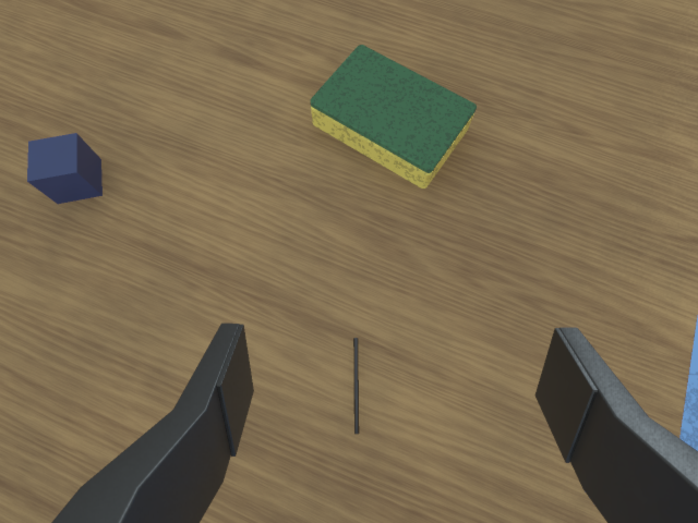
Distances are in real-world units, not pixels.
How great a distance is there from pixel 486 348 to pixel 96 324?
0.264 metres

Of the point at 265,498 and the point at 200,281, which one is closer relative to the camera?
the point at 265,498

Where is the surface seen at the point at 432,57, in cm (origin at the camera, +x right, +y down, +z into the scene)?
(7.2, -17.6, 37.7)

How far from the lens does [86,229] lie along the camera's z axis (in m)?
0.320

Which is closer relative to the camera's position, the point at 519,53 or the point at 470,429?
the point at 470,429

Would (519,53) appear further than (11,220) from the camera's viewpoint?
Yes

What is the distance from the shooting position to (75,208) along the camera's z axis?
326mm

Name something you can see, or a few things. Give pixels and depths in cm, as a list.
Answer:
- block (64, 168): 30.0 cm
- sponge (392, 114): 32.1 cm

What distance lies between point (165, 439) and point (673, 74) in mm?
466

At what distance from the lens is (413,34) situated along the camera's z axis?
38.6 centimetres

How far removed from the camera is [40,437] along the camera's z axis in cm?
27.2

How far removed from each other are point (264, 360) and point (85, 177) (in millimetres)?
182

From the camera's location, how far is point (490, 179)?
335mm

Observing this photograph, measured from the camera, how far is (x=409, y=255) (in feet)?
1.029

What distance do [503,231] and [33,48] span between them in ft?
1.392

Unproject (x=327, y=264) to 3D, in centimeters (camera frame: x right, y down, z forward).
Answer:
(-1.5, 0.2, 31.1)

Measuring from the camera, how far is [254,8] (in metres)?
0.396

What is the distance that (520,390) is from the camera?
28.2 cm
